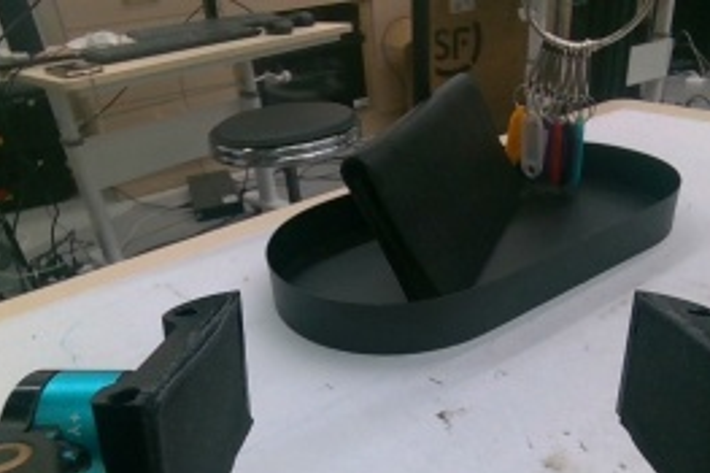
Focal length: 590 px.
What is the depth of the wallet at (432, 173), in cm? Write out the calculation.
True size: about 9.8 cm
Edges: (402, 119), (484, 266)
Apparent size = sqrt((484 - 402)^2 + (266 - 119)^2) = 168 px
Distance from the camera = focal length * true size / apparent size = 590 * 9.8 / 168 = 34.4 cm
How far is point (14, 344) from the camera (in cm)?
33.4
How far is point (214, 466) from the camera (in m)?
0.089
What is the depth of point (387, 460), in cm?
23.3
